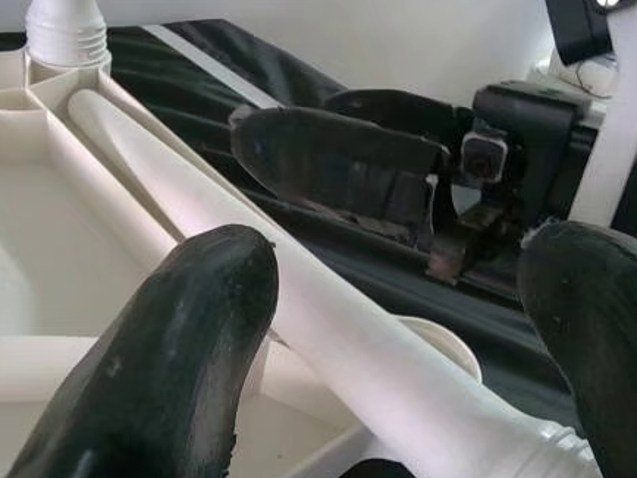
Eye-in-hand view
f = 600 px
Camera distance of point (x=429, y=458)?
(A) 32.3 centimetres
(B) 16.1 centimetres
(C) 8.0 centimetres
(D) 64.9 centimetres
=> B
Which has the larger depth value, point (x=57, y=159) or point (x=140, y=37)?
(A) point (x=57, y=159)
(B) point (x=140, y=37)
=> B
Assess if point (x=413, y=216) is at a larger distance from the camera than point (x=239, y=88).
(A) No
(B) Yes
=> A
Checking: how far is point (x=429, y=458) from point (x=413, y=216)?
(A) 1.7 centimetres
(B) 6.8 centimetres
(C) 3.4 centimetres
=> B
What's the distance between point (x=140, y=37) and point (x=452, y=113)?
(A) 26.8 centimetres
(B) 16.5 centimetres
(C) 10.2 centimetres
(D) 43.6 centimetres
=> D
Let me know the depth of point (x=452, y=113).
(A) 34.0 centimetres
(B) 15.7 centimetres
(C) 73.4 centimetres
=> B
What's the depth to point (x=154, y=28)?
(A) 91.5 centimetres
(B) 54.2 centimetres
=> B
